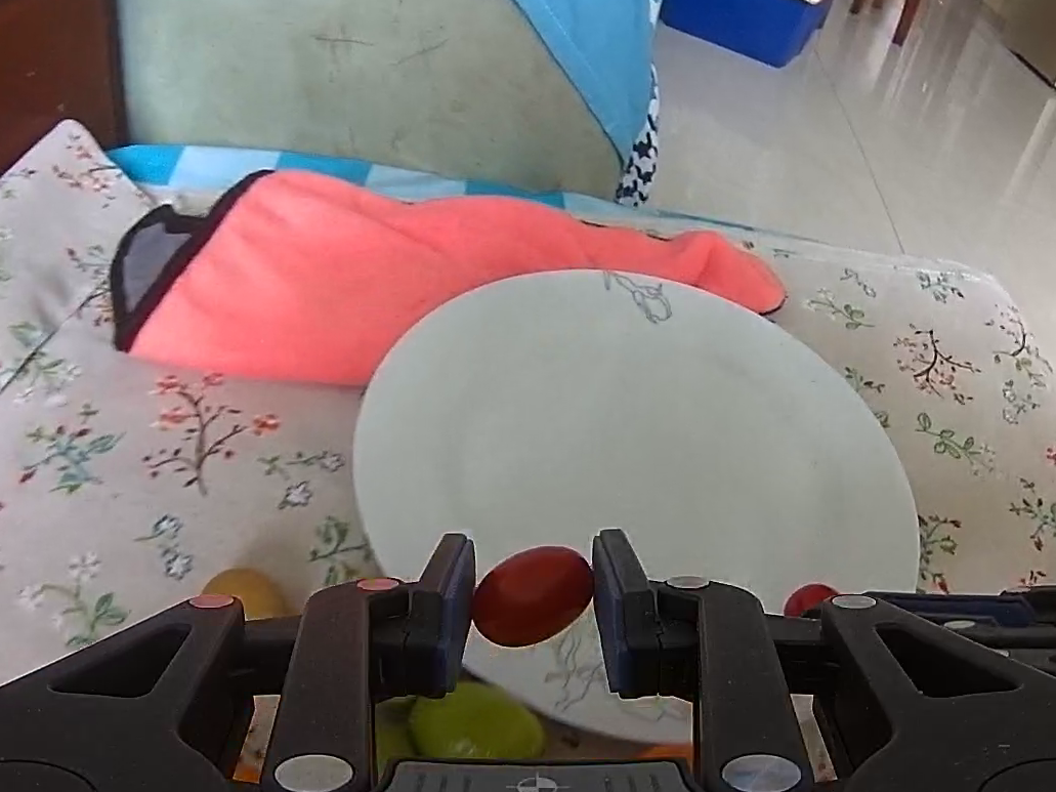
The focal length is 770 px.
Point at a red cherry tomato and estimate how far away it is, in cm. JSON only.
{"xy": [530, 595], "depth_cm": 13.4}
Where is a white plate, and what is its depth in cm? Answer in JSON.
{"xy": [569, 405], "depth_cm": 28.8}
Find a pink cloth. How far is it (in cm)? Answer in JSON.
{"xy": [313, 272], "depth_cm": 29.4}
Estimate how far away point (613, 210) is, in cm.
42.0
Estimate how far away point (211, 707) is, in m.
0.076
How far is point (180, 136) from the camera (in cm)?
43.0
